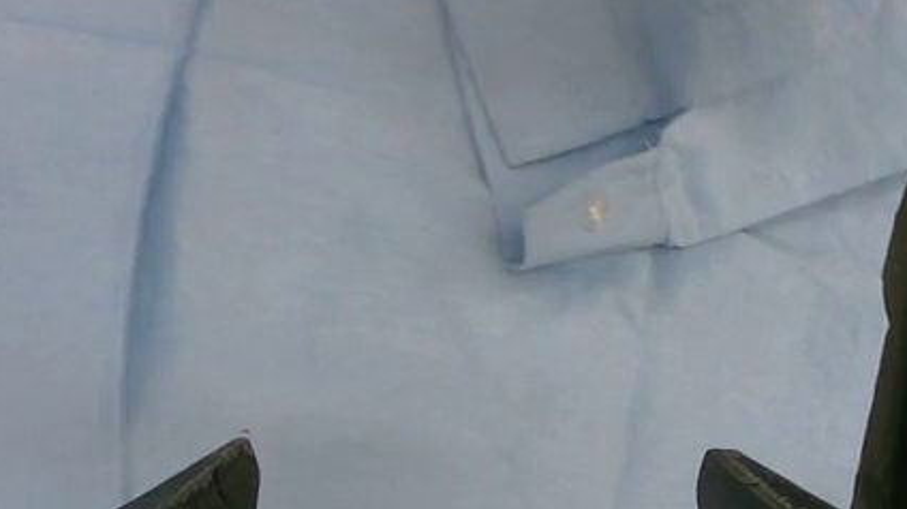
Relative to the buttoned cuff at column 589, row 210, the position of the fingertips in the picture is lower.
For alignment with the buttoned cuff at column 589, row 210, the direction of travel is right.
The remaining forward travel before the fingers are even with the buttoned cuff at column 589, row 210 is 16 centimetres.
